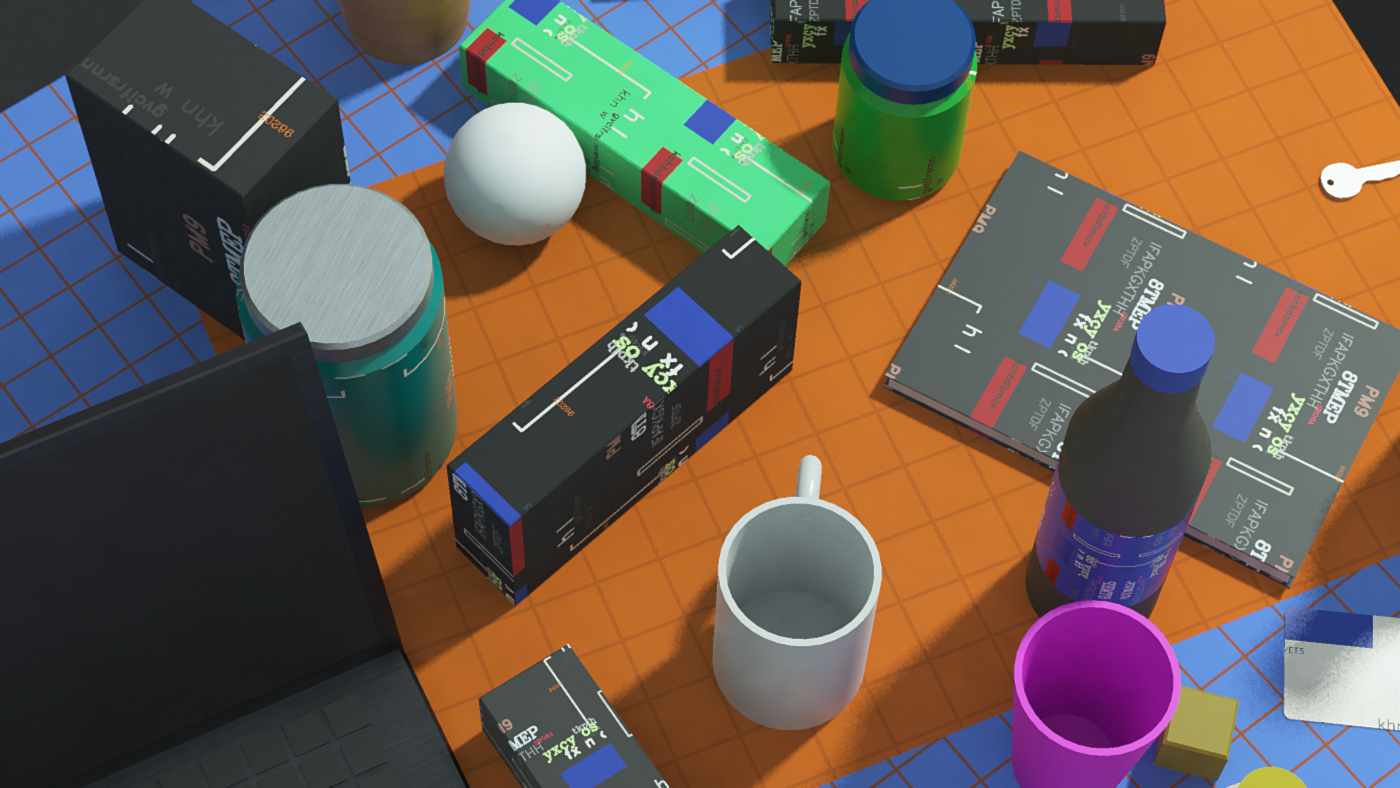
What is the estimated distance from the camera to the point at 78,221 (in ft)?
4.629

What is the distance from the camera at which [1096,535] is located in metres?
1.227

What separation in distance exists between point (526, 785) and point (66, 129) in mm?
412

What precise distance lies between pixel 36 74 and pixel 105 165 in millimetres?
379

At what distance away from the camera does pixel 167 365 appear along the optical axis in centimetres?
137.6

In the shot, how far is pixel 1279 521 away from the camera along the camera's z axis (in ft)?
4.389

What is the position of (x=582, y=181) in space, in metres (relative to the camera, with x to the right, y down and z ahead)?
(-0.055, -0.099, 1.382)

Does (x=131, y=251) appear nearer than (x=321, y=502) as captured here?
No

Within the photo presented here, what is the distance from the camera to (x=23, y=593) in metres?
1.184

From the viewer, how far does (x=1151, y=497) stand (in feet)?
3.914

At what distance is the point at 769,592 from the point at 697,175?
20.4cm

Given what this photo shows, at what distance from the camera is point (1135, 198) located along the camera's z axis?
143.0 centimetres

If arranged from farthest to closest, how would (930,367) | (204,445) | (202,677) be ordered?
(930,367)
(202,677)
(204,445)

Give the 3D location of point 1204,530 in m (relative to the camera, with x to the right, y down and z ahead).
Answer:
(0.228, 0.062, 1.335)

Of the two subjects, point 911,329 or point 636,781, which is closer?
point 636,781

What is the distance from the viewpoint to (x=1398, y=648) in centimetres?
132.3

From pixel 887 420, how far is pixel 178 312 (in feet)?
1.104

